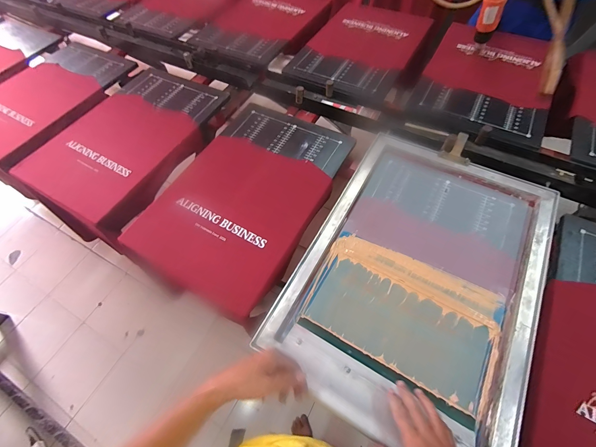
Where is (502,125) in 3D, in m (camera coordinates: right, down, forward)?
(0.608, -0.289, 0.811)

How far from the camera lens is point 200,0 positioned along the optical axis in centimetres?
137.6

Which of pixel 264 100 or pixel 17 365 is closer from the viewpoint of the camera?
pixel 17 365

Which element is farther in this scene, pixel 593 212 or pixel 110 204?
pixel 593 212

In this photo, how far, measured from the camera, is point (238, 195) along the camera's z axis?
2.470 ft

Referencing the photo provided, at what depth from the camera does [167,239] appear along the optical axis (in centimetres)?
70.4

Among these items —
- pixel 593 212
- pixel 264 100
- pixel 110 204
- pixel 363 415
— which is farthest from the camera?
pixel 264 100

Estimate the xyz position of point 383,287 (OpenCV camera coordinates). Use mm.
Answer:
(187, 140, 602)

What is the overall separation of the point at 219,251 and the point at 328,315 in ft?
0.99

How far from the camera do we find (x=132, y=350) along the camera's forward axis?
1.29m

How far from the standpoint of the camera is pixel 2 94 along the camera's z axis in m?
0.94

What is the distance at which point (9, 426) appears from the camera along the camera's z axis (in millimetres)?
1136

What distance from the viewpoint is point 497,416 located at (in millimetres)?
461

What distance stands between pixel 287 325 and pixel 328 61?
945 mm

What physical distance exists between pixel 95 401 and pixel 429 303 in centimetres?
143.2

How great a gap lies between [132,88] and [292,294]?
3.160 ft

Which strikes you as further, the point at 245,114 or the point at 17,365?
the point at 17,365

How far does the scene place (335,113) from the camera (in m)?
0.87

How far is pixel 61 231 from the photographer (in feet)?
5.21

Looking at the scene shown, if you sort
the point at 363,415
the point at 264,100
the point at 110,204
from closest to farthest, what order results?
the point at 363,415 → the point at 110,204 → the point at 264,100

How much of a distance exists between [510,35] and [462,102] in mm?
423

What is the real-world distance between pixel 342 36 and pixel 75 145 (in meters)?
1.03

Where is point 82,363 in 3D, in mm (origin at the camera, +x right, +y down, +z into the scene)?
(-988, 640, 1280)
